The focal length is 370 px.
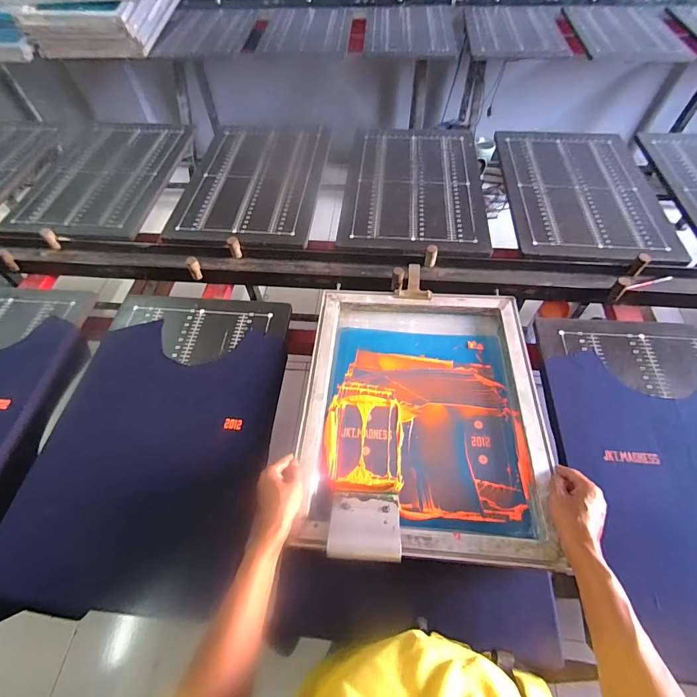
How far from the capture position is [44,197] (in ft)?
3.594

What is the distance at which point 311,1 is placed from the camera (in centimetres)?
181.4

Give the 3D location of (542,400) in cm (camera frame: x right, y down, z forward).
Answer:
(37.3, 10.0, 71.4)

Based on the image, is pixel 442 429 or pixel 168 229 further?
pixel 168 229

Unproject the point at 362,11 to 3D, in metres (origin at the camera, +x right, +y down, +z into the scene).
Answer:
(0.064, -1.595, 1.760)

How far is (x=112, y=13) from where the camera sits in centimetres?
146.3

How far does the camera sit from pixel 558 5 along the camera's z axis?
1.692 metres

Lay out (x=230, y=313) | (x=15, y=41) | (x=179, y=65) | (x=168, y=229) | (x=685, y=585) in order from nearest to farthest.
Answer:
(x=685, y=585), (x=230, y=313), (x=168, y=229), (x=15, y=41), (x=179, y=65)

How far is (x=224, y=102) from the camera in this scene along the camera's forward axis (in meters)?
2.269

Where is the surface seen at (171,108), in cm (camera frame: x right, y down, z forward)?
(-108.6, -147.7, 228.7)

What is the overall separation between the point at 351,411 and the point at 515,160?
94.7 centimetres

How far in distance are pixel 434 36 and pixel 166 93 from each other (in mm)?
1590

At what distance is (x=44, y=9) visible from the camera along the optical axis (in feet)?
4.743

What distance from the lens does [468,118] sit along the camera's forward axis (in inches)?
74.33

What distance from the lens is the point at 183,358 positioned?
0.774 m

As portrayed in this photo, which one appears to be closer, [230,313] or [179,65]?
[230,313]

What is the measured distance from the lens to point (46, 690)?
1073 millimetres

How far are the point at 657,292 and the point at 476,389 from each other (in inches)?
21.51

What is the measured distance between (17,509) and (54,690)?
0.901 m

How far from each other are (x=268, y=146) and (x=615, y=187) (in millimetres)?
1033

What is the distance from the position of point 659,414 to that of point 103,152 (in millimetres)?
1644

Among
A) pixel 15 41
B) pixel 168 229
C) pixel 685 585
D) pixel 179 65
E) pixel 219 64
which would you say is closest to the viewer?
pixel 685 585

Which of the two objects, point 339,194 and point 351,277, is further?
point 339,194
